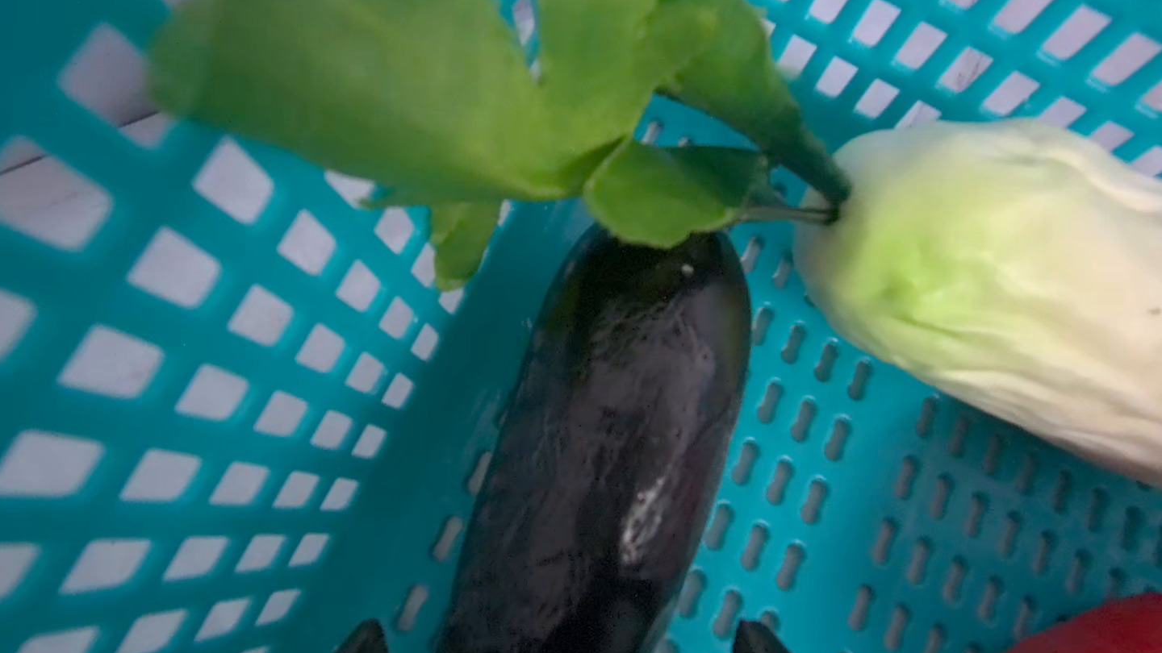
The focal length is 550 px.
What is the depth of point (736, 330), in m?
0.09
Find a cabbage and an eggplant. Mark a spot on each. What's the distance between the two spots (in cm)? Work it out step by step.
Cabbage: at (1063, 330), depth ≈ 9.0 cm
Eggplant: at (612, 456), depth ≈ 8.0 cm
Offset in the image plane ≈ 7.8 cm
Depth offset = 9.0 - 8.0 = 1.0 cm
Total distance = √(offset in the image plane² + depth offset²) = √(7.8² + 1.0²) = 7.9 cm
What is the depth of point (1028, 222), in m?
0.09
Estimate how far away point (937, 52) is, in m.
0.11
